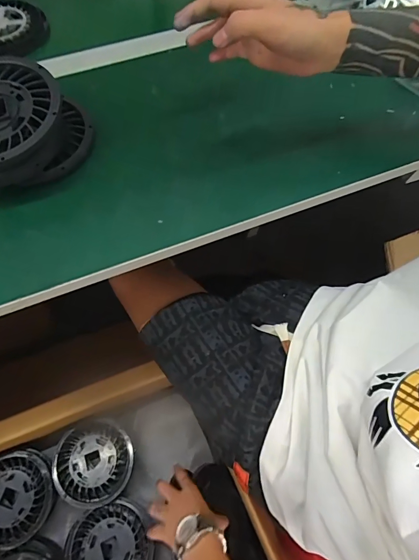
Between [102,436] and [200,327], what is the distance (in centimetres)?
35.5

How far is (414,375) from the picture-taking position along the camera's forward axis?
34.1 cm

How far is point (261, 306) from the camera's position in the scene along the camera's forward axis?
0.518 m

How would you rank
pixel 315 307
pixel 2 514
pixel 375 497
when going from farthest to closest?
1. pixel 2 514
2. pixel 315 307
3. pixel 375 497

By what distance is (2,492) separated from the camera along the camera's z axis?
0.608m

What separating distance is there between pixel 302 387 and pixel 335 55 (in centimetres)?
34.4

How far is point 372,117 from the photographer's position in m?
0.456

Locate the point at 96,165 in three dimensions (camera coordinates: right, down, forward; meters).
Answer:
(-0.132, -0.134, 0.395)

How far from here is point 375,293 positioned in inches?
17.19

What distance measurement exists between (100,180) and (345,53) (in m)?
0.272

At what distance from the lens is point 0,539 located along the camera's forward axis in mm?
589

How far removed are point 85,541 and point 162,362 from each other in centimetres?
36.0

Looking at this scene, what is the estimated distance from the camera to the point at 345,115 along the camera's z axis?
1.474 ft

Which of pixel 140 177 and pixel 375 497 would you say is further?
pixel 140 177

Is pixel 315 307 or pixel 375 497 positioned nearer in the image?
pixel 375 497

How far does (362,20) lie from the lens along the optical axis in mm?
304

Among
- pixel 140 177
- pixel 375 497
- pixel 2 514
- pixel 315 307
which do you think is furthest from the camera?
pixel 2 514

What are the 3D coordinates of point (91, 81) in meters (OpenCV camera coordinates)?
(-0.154, -0.257, 0.433)

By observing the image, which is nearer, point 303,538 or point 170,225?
point 170,225

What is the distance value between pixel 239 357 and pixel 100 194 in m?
0.257

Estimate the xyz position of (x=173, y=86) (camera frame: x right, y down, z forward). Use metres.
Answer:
(-0.049, -0.259, 0.454)

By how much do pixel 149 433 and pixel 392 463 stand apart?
509 mm

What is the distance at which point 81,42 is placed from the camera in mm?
635
